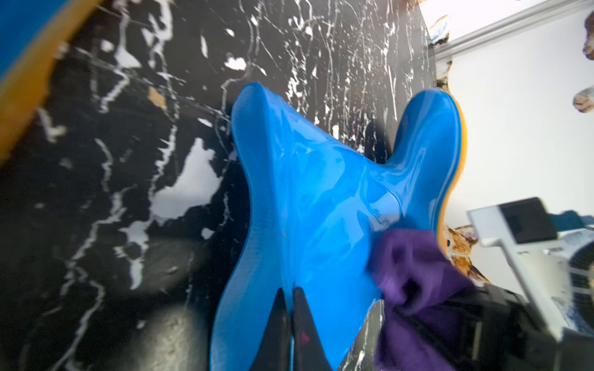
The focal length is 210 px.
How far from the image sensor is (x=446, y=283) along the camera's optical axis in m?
0.185

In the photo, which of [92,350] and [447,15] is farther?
[447,15]

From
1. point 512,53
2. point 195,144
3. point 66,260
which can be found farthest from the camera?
point 512,53

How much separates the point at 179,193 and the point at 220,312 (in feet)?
0.202

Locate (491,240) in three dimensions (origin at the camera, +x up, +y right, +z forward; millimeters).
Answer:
(-46, 168, 172)

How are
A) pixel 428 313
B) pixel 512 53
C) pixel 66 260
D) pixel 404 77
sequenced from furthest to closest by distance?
1. pixel 512 53
2. pixel 404 77
3. pixel 428 313
4. pixel 66 260

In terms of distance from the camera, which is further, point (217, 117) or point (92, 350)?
point (217, 117)

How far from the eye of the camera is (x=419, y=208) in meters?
0.246

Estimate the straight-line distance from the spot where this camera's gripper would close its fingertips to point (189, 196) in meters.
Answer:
0.067

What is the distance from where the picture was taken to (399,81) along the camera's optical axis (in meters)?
0.358

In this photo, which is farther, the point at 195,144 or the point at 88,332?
the point at 195,144

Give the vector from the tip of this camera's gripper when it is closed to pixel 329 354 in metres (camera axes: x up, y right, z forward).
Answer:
(-0.071, 0.029, 0.060)

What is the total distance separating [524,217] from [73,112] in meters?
0.285

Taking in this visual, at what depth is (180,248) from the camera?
0.329 ft

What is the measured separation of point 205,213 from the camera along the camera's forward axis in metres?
0.110

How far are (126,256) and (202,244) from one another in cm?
3.1

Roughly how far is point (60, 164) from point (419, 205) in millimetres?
293

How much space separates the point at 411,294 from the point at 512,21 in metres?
0.745

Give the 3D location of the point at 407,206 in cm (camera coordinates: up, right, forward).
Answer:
(-2.7, 13.5, 23.9)

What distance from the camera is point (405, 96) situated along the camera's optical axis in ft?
1.231

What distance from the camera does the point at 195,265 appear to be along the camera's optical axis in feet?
0.345

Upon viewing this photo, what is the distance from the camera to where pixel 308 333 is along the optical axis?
0.070 m

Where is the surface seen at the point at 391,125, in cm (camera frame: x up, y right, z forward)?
(8.1, 15.5, 31.6)

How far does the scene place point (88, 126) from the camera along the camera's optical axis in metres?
0.080

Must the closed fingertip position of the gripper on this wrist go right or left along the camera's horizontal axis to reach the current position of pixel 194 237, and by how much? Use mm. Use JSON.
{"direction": "left", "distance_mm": 49}

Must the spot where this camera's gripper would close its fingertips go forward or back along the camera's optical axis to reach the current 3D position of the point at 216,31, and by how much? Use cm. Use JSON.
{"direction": "forward", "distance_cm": 2.4}

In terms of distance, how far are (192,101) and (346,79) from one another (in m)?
0.172
